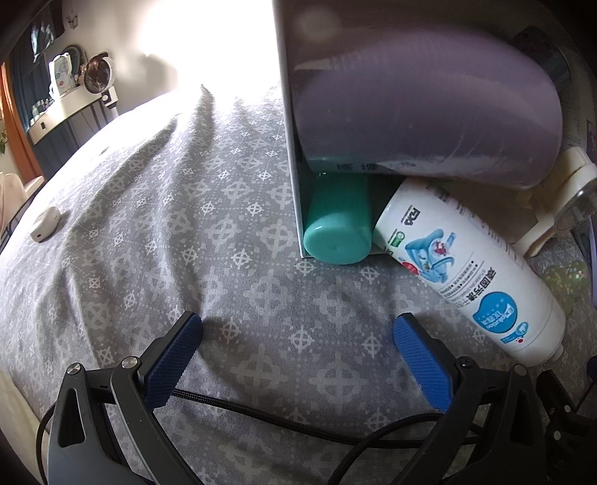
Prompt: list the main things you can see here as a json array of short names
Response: ["purple cylinder", "teal cylinder", "white bottle with blue cartoon print", "grey patterned fabric", "black cable", "gripper jaws", "orange curtain"]

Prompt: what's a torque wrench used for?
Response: it's used to tighten a bolt or nut to a specific torque.

Prompt: Roughly how far is the teal bottle at [337, 227] from the spot at [249, 235] in the actual scene (millimeters)? No need to be exact. Tell me briefly.
Response: ~63 millimetres

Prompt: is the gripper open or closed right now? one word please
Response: open

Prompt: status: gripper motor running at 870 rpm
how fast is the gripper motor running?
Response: the gripper motor is running at 870 rpm.

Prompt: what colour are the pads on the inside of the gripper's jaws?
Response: blue

Prompt: From the viewpoint of this shot, is the spot at [236, 224] under 200 millimetres away? True or false?
Response: true

Prompt: Measure how far the spot at [131, 353] and the spot at [192, 271] are from each other. Use millimeters. No need to be exact. Tell me briefly.
Response: Just about 63 millimetres.

